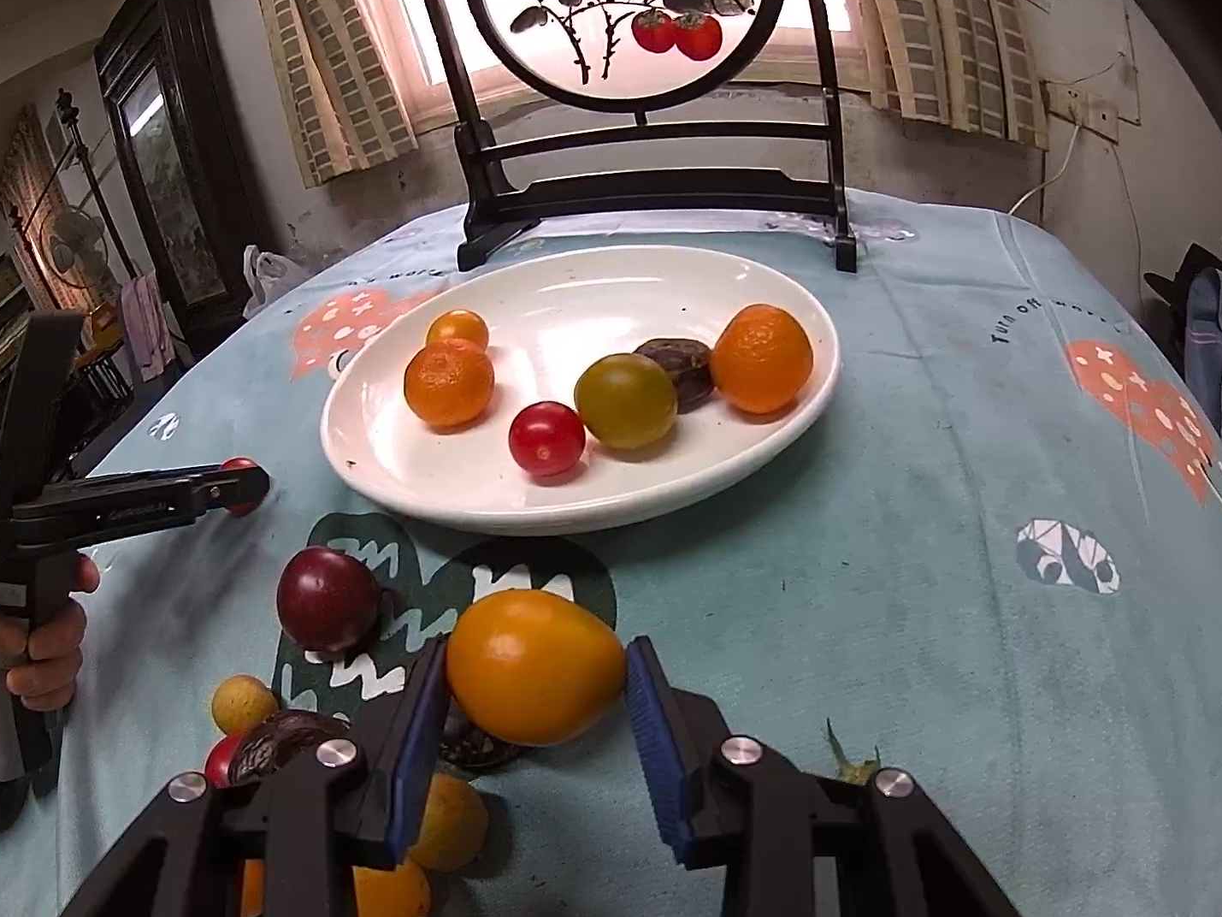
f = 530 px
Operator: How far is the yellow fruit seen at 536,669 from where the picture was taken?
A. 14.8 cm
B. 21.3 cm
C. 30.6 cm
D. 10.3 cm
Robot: D
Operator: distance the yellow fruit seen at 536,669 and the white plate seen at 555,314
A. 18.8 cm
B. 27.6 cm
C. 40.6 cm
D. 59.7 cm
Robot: B
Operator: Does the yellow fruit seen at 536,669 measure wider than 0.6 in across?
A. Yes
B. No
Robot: A
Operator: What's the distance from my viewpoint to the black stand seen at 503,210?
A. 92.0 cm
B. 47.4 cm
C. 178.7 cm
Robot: B
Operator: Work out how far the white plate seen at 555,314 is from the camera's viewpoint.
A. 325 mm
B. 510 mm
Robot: A
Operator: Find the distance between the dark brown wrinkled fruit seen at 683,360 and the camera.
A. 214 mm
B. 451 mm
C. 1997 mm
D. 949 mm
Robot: A
